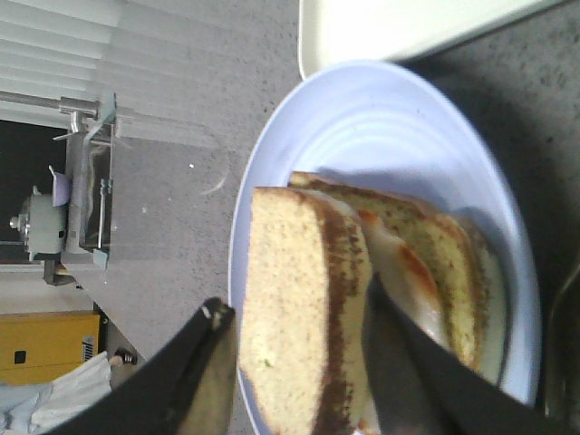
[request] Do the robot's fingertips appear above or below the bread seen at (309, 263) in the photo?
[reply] Below.
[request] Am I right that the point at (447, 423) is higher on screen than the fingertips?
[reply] No.
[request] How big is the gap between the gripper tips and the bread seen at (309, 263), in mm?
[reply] 37 mm.
